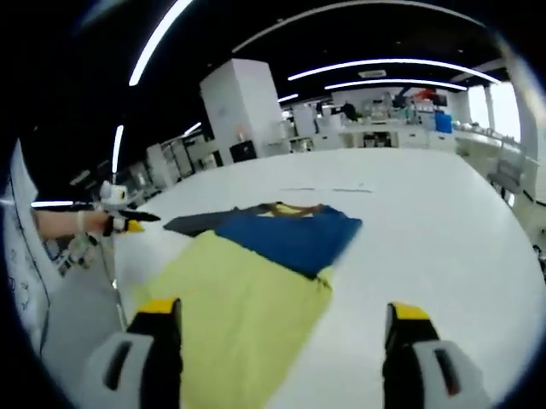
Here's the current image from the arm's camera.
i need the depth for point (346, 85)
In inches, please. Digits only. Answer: 182.4
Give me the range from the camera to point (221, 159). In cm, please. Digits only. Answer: 332.6
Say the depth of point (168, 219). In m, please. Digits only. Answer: 0.676
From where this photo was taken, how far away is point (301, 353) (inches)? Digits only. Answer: 5.9
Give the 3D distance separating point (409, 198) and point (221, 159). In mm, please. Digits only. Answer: 3537
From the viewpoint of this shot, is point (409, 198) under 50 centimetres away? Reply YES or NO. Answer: YES
